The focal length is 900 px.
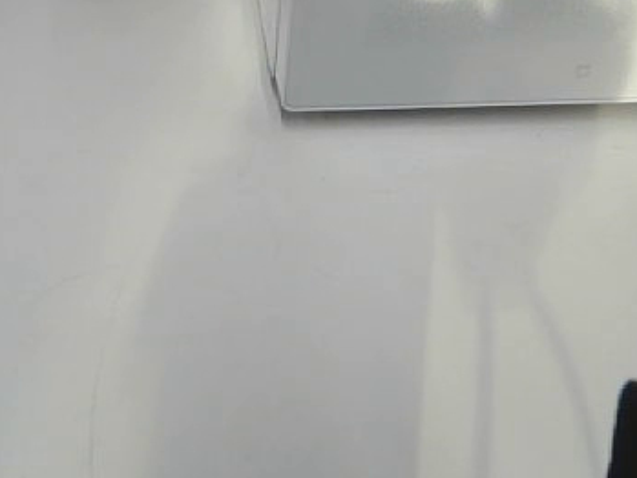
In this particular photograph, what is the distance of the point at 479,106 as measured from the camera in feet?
1.87

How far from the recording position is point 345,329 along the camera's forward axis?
45.7 centimetres

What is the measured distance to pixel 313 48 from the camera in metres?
0.51

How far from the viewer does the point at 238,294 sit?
466 mm

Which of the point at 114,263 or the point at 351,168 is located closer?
the point at 114,263

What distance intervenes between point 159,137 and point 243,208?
0.08m

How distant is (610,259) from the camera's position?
504 mm

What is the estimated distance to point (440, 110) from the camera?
578 millimetres

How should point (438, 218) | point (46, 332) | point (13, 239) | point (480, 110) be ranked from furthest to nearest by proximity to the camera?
point (480, 110), point (438, 218), point (13, 239), point (46, 332)

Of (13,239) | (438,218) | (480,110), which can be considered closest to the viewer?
(13,239)

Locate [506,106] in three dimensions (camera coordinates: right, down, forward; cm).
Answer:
(11.7, -8.3, 57.5)

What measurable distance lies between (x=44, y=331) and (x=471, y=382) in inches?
8.26

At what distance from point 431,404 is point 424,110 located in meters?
0.21

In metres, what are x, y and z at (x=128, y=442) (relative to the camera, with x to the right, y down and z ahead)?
(-0.085, 0.091, 0.404)

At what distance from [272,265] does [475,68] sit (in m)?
0.18

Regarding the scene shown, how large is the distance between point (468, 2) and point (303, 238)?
160mm

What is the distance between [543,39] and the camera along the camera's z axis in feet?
1.75

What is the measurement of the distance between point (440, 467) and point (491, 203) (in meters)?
0.17

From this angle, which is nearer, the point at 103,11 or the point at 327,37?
the point at 327,37

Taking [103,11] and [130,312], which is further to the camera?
[103,11]

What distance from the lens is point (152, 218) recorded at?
496 mm

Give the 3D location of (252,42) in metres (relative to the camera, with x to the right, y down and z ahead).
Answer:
(-0.045, -0.135, 0.613)

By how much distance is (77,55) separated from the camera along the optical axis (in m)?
0.59
